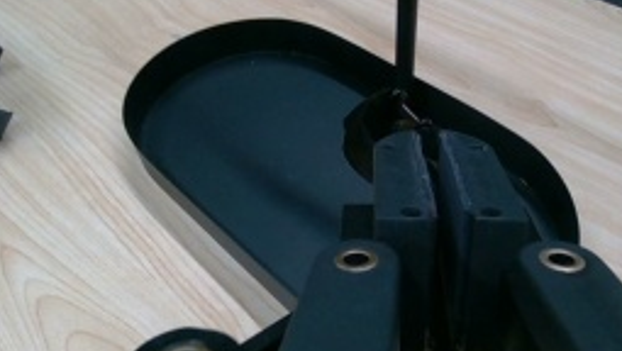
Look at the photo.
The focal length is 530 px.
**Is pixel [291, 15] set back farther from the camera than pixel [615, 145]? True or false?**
true

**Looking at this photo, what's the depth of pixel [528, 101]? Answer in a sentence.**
From the lens, pixel [528, 101] is about 35.3 centimetres away.

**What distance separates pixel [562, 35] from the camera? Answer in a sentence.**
The estimated depth of pixel [562, 35] from the camera is 40.1 centimetres.

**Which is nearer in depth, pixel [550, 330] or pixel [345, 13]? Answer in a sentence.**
Between pixel [550, 330] and pixel [345, 13], the one more in the foreground is pixel [550, 330].

